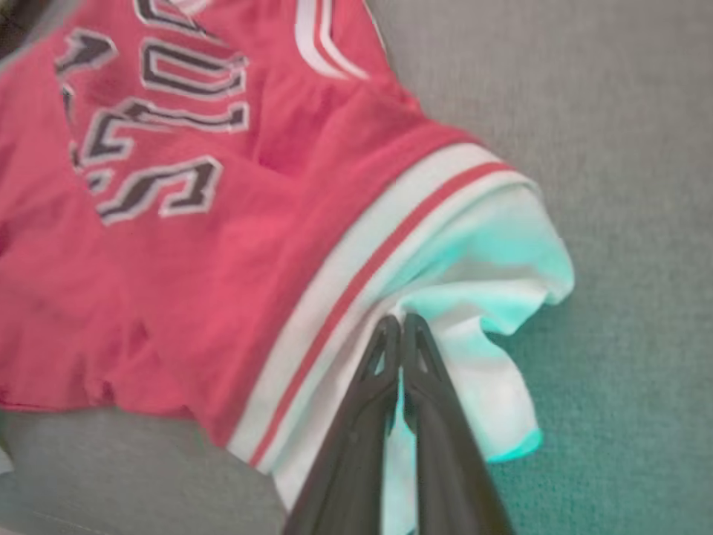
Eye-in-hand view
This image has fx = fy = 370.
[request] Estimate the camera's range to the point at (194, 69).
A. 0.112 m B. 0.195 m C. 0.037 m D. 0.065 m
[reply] B. 0.195 m
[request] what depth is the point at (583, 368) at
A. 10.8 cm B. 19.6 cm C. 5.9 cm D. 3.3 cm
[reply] A. 10.8 cm
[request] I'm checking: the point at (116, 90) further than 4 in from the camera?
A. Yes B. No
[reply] A. Yes
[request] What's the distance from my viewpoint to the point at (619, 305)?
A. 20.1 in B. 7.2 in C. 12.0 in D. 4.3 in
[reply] D. 4.3 in
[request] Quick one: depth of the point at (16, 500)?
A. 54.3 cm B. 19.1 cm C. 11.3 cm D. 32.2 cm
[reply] B. 19.1 cm
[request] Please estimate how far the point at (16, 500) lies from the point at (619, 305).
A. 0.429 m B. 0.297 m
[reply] B. 0.297 m
